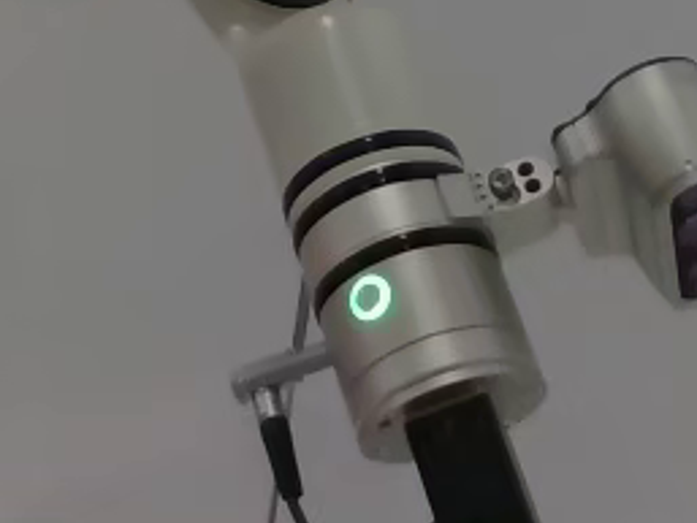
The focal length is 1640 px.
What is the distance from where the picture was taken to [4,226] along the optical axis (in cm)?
71.4

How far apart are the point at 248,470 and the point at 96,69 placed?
193mm

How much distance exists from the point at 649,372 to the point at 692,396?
0.027 meters

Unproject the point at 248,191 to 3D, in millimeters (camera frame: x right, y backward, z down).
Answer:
(-45, -733, -31)

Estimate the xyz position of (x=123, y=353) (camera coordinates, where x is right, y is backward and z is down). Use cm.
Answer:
(-9.9, -73.2, 4.1)

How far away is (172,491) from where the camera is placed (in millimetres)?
745

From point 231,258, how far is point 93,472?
4.44 inches

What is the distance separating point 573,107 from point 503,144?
0.124ft

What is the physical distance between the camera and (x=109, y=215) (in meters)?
0.722

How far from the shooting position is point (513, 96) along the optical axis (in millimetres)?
756

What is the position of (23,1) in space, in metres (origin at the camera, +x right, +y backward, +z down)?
(-0.137, -0.701, -0.110)

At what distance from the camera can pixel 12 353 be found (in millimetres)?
723

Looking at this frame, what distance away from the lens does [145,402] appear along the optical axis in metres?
0.737

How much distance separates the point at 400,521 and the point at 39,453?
0.168m

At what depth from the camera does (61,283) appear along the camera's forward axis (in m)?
0.722

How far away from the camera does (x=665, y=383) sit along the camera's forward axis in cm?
79.1

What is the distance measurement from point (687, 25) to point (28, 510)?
1.229 ft

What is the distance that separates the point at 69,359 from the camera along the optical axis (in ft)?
2.388
